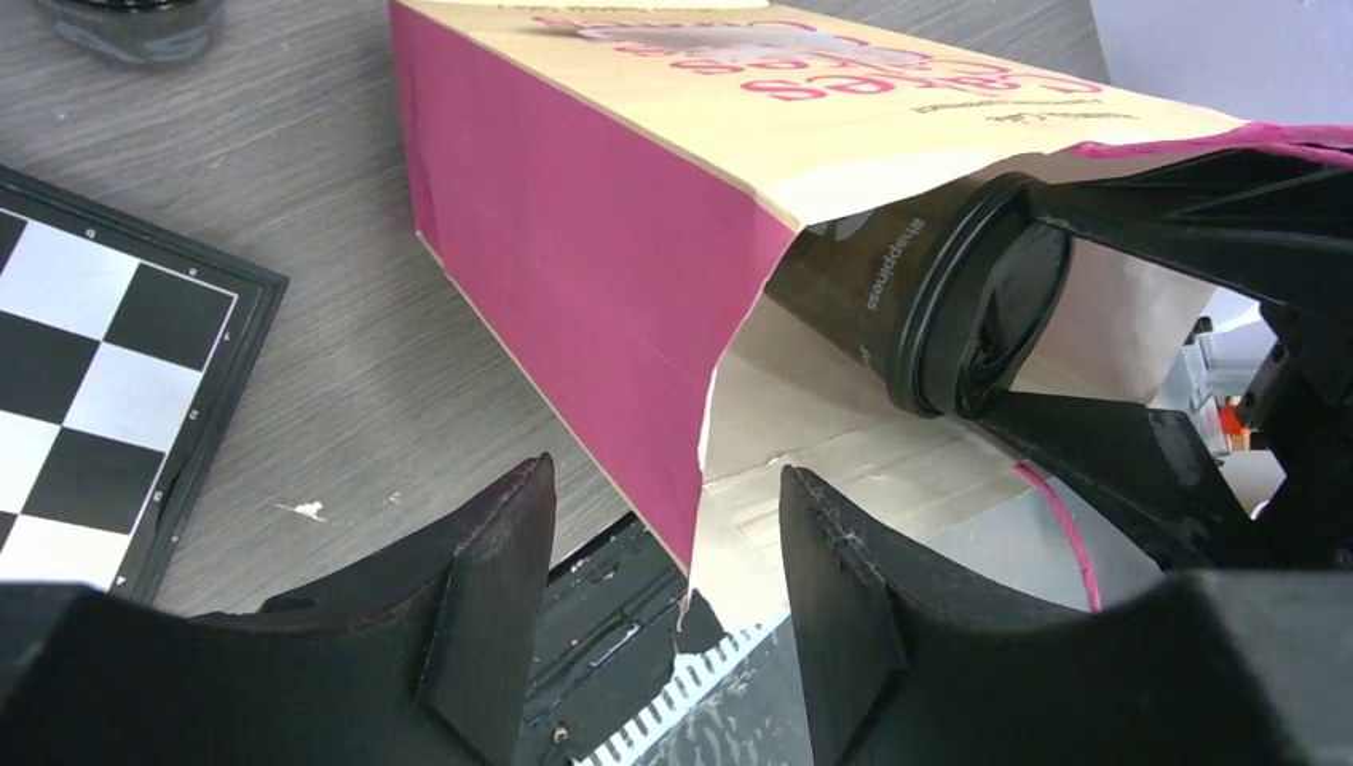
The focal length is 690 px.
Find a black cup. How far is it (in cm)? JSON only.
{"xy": [923, 280], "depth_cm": 21.0}
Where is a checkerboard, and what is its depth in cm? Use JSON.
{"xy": [133, 315], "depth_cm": 27.7}
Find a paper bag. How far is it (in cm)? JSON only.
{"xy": [635, 139], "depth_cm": 13.8}
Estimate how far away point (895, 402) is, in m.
0.238
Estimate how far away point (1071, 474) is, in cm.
23.1
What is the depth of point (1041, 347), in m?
0.275
